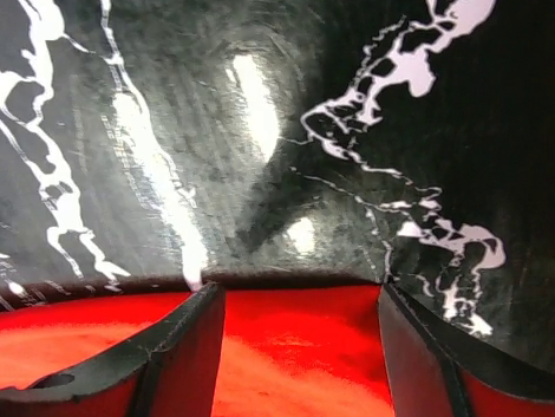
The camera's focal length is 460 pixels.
**Please tell me whether the spot at pixel column 18, row 181 or the spot at pixel column 39, row 347 is farther from the camera.**
spot at pixel column 39, row 347

**Please tell me whether the spot at pixel column 52, row 190 or the spot at pixel column 540, row 372 is farther from the camera.**
spot at pixel column 52, row 190

**Please tell me whether the spot at pixel column 240, row 395 or the spot at pixel column 459, row 408 is farther from the camera.**
spot at pixel column 240, row 395

**At what distance from the camera does the spot at pixel column 61, row 278 appear (centimeters)?**
19.3

**how far away is the spot at pixel column 61, row 278 from the spot at pixel column 540, row 372
Use centimeters.**
17.8

**How far is the spot at pixel column 52, row 190 located from the spot at pixel column 18, row 181 (centimeters)?**
1.4

**Taking depth into account, what's the distance between the spot at pixel column 39, row 347 and the spot at pixel column 459, row 408 (centimeters)?**
19.1

